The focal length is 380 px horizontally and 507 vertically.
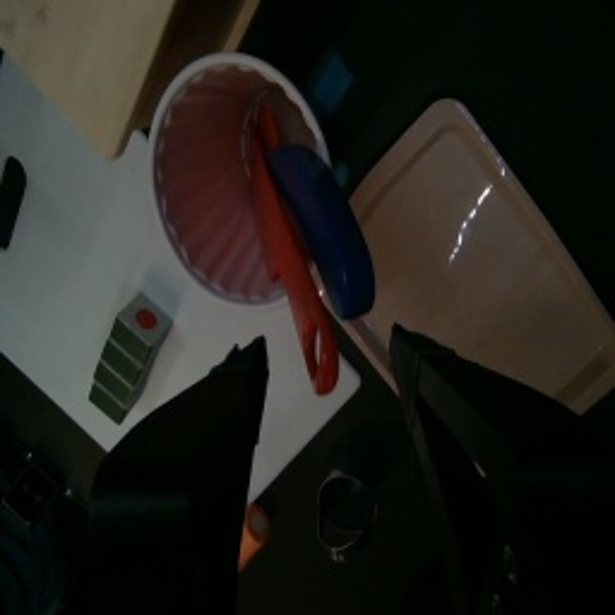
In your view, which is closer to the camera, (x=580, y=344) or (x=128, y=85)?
(x=128, y=85)

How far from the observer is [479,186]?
0.269 meters

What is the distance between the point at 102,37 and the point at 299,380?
25.0cm

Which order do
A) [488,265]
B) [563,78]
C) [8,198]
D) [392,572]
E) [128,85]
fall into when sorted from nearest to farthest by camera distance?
[128,85]
[563,78]
[488,265]
[8,198]
[392,572]

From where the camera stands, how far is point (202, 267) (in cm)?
22.1

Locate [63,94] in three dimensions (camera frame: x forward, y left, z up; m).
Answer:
(0.184, 0.122, 0.079)

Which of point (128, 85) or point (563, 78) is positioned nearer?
point (128, 85)

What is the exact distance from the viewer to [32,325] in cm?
40.3

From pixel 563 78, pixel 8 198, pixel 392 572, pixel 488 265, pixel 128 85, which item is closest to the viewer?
pixel 128 85

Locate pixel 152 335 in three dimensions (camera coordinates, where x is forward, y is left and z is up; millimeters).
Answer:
(337, 142, -18)

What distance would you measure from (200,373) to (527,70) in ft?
1.081

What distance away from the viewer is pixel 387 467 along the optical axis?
36.7 centimetres

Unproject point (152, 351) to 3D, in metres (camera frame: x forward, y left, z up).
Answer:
(0.342, 0.144, -0.030)

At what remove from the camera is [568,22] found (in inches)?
9.05

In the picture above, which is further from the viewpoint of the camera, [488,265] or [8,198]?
[8,198]

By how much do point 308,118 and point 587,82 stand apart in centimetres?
19.4

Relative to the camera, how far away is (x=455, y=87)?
0.828 ft

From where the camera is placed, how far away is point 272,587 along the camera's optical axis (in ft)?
1.514

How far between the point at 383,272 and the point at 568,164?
0.138 meters

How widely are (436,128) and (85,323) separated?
0.362m

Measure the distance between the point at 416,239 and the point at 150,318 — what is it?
24.2cm

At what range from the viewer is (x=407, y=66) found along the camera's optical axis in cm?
25.4

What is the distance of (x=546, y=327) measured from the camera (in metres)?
0.293
